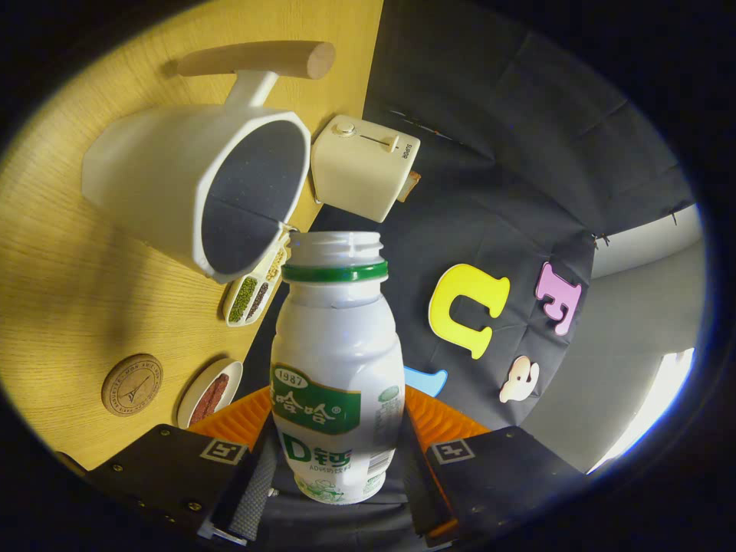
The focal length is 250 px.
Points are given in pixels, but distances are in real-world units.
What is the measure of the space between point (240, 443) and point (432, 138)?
1247 mm

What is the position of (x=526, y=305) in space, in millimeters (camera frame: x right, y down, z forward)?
(703, 138, 945)

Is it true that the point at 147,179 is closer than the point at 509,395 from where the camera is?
Yes

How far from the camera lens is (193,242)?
0.217 feet

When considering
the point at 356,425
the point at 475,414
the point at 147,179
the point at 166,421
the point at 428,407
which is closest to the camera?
the point at 147,179

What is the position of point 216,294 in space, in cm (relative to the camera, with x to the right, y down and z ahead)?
(-22.5, 2.9, 32.6)

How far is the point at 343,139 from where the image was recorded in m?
0.421

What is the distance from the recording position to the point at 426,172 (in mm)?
923

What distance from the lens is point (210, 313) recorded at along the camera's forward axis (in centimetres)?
32.9

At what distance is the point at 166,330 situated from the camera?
22.0 cm

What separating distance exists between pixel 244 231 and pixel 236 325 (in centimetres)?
35.6

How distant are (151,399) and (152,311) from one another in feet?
0.472

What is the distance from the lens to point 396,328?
0.818m

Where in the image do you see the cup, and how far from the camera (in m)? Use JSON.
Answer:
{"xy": [199, 183], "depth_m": 0.055}

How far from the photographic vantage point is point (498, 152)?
99.4 centimetres

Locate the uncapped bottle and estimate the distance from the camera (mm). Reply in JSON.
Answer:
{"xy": [337, 368], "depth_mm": 80}

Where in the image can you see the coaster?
(132, 384)

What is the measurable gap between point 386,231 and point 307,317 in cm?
79.8

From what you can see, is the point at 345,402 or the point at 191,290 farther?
the point at 191,290

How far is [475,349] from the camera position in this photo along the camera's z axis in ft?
2.848
